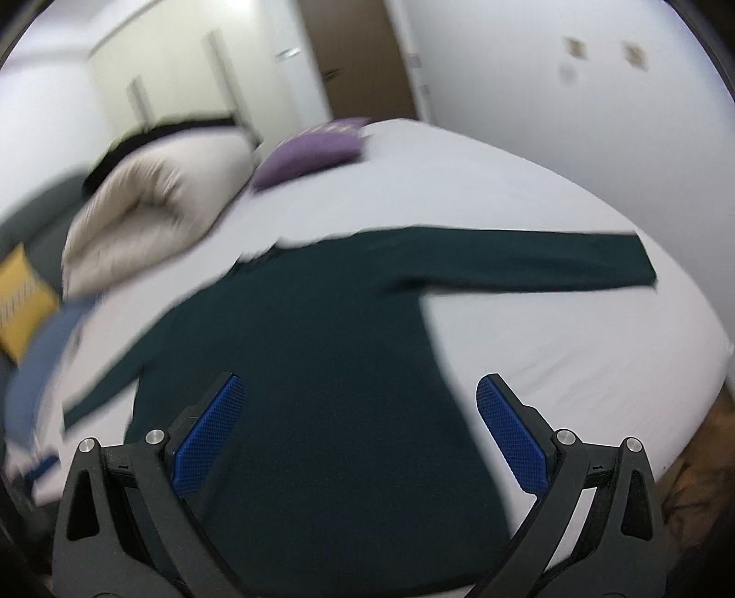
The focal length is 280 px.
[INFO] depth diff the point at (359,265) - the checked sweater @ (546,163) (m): can't see any checked sweater
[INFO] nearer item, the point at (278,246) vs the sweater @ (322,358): sweater @ (322,358)
